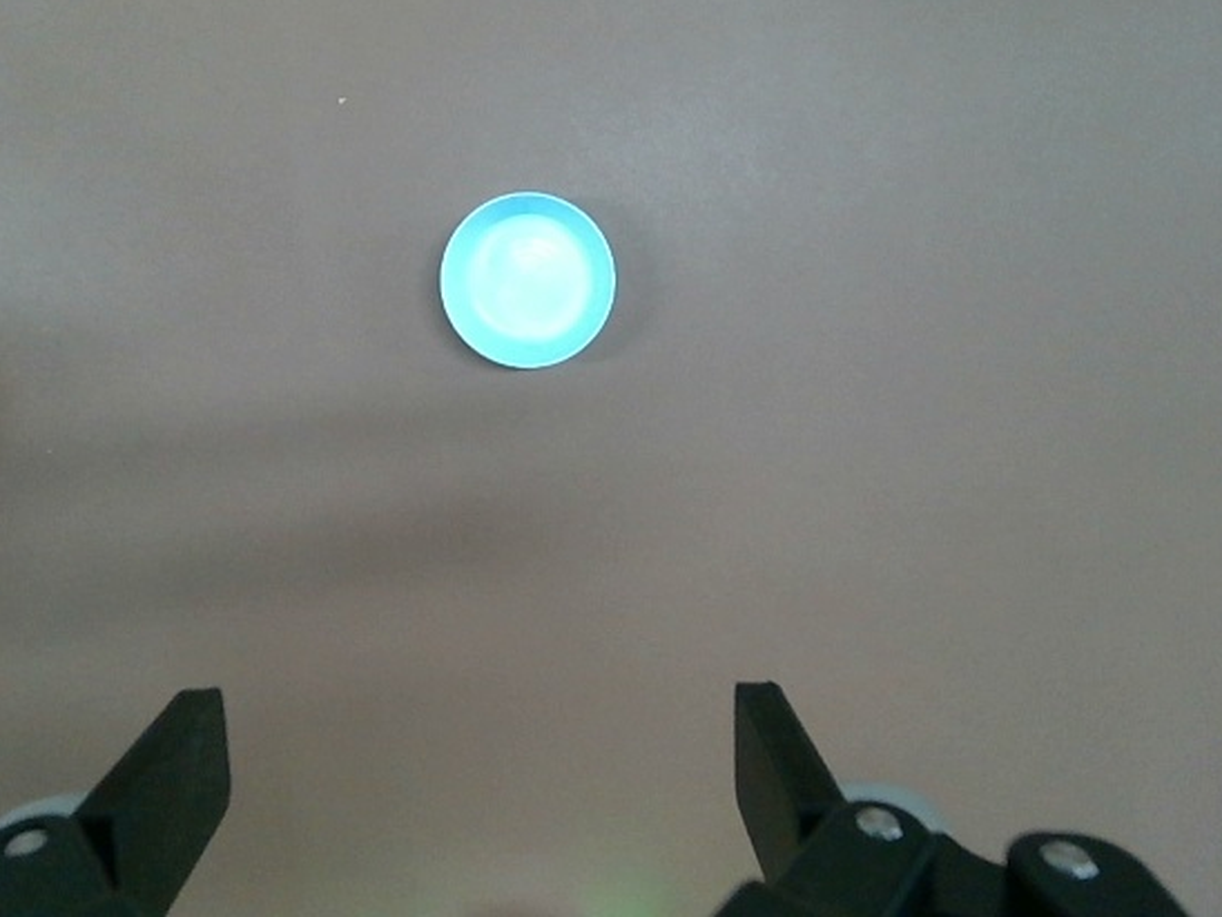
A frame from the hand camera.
| the light blue bowl - width | 4.8 inches |
